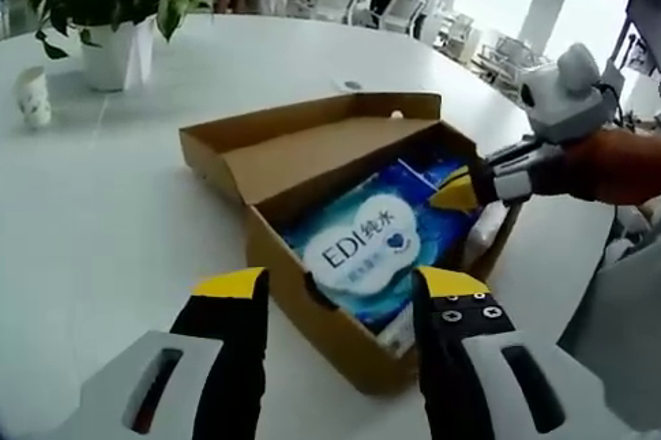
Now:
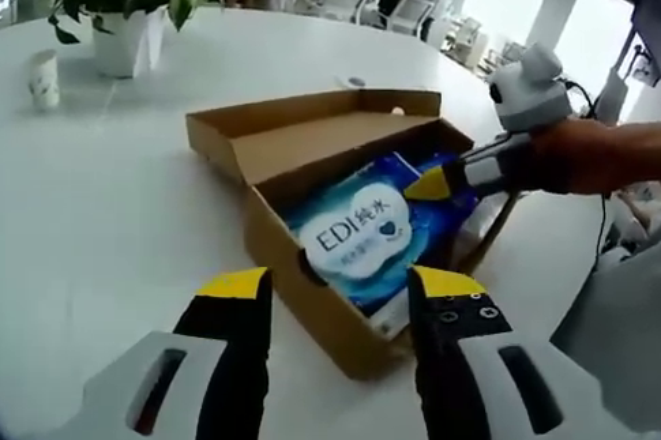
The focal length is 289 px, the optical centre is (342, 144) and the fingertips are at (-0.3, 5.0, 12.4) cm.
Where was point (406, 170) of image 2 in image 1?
[414, 179]
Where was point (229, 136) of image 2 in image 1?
[220, 151]
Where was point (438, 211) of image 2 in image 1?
[448, 220]
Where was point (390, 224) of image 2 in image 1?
[397, 236]
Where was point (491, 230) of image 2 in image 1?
[498, 237]
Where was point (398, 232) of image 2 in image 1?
[406, 243]
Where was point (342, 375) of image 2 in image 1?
[354, 391]
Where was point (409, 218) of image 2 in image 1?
[417, 229]
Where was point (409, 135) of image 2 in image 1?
[411, 140]
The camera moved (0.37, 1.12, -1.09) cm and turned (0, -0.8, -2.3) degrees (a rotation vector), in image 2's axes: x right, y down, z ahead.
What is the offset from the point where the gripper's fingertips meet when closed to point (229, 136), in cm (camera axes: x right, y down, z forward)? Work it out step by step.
In image 1: (220, 151)
Lens distortion: small
Without the rotation = (220, 151) rotated by (0, 0.8, 2.3) degrees = (225, 146)
Disparity in y = 146 - 136 = 10 px
Pixels from centre = 146 - 144 = 2 px
Depth = (focal length × move down - pixels from centre × move ahead) / disparity = (289 × 1.12 - 2 × (-1.09)) / 10 = (323.68 - (-2.18)) / 10 = 325.86 / 10 = 32.6 cm
Right of the camera ≈ -13.5 cm
Down from the camera ≈ -1.0 cm
Offset = (right, down, depth) - fingertips = (-13.5, -1.0, 32.6) - (-0.3, 5.0, 12.4) = (-13.2, -6.0, 20.2) cm
Between the fingers? no
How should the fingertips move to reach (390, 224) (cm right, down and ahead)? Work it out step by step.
In image 1: (397, 236)
Lens distortion: too large to triangulate
Depth by eye ≈ 23.4 cm
Right of the camera ≈ 4.0 cm
Down from the camera ≈ 6.6 cm
Offset = (right, down, depth) - fingertips = (4.0, 6.6, 23.4) - (-0.3, 5.0, 12.4) = (4.3, 1.6, 11.0) cm
Between the fingers? no
